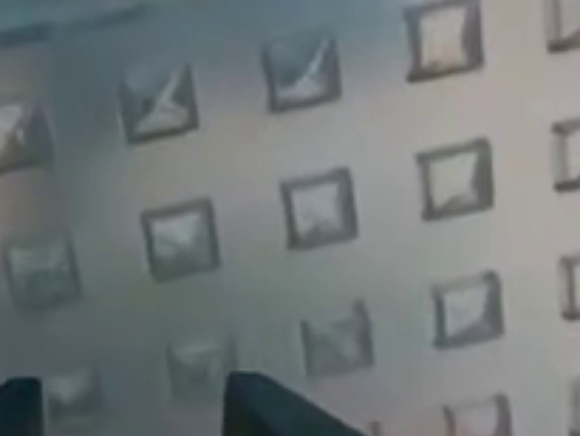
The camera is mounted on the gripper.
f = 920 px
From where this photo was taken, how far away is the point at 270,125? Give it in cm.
11.5 cm
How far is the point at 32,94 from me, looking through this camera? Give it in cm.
10.5 cm
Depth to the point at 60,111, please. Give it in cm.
10.7 cm
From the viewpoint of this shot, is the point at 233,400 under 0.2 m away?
yes
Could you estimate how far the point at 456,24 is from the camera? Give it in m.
0.119 m
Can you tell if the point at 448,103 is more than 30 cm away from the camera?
no
